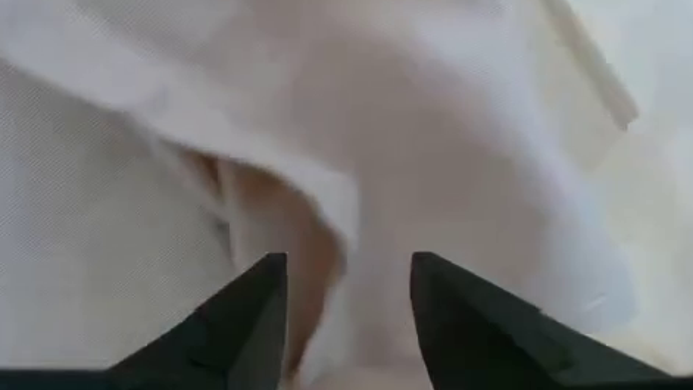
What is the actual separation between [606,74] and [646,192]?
1.89 inches

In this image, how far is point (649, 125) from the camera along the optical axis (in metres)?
0.181

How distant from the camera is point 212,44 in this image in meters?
0.129

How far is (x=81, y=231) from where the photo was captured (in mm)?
124

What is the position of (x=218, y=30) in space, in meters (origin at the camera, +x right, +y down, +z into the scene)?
(-0.036, -0.046, 0.129)

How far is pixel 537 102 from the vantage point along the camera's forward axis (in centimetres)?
16.3

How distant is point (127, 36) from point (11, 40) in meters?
0.028

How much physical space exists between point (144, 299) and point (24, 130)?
56mm

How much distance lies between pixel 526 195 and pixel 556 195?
10mm

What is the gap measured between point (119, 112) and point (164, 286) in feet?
0.165

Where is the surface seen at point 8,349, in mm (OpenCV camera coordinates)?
(-92, 42, 122)

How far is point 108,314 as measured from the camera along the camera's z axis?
0.129m

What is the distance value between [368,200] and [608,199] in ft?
0.299

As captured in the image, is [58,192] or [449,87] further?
[449,87]

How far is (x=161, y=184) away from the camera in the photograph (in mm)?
129

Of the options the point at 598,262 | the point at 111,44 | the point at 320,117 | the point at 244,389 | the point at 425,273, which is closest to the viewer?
the point at 244,389

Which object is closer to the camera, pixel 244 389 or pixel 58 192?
pixel 244 389

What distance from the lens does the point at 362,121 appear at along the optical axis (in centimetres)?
14.7

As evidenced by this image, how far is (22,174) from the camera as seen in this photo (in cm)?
11.7

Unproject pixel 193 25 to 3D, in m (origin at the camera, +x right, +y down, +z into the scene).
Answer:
(-0.042, -0.046, 0.126)

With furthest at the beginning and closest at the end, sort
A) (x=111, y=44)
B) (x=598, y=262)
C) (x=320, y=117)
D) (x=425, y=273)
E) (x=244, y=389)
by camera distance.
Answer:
(x=598, y=262)
(x=320, y=117)
(x=111, y=44)
(x=425, y=273)
(x=244, y=389)

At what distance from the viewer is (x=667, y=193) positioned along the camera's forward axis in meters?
0.189

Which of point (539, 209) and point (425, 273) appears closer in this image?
point (425, 273)
